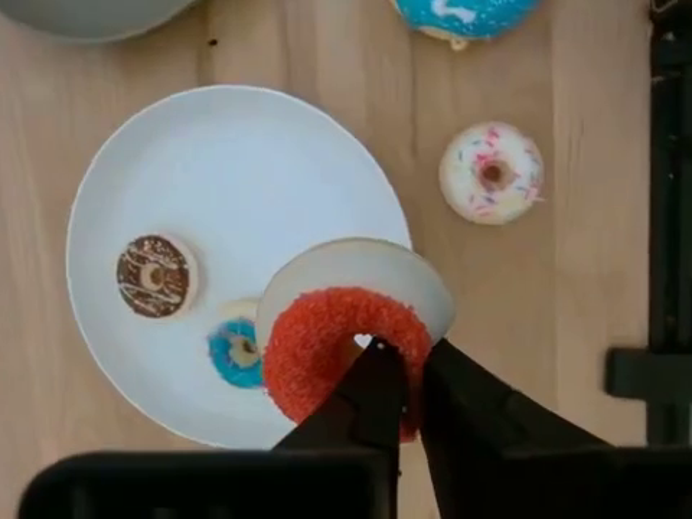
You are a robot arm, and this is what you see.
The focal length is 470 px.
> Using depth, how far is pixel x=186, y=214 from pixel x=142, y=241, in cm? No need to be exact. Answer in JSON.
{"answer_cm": 3}
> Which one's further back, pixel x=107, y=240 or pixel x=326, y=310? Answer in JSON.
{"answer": "pixel x=107, y=240"}
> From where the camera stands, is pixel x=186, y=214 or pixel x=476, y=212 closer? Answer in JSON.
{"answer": "pixel x=476, y=212"}
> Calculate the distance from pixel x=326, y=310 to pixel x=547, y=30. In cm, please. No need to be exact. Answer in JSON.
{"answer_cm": 23}
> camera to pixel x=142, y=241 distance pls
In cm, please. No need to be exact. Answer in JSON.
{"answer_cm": 26}
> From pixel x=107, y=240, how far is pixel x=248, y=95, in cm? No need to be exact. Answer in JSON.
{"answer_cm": 12}
